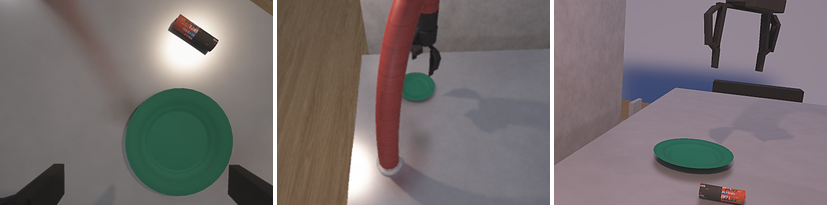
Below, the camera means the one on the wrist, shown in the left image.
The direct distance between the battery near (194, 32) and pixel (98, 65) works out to 153mm.
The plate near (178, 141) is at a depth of 300mm.
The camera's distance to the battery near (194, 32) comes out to 280mm.
